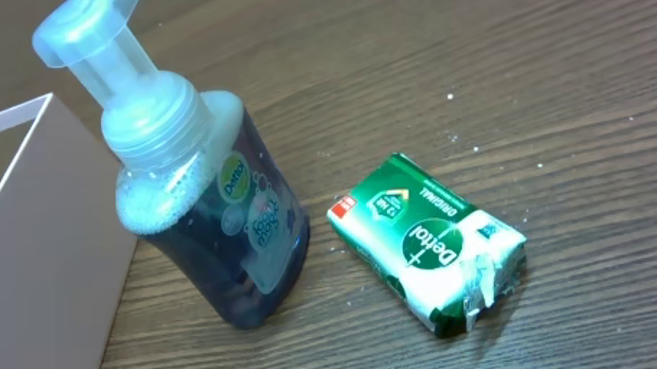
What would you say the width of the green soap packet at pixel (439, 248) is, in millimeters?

Roughly 54 millimeters.

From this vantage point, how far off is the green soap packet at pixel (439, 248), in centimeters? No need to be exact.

Somewhere near 21 centimeters.

